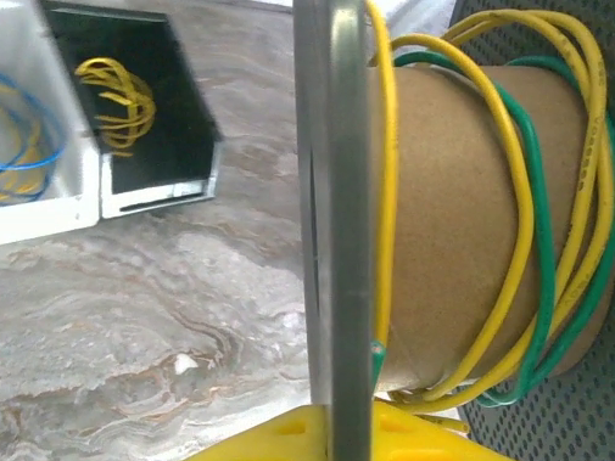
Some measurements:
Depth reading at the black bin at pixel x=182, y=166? 51.0 cm.
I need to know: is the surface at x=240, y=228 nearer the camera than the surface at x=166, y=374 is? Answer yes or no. No.
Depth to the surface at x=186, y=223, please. 50.1 cm.
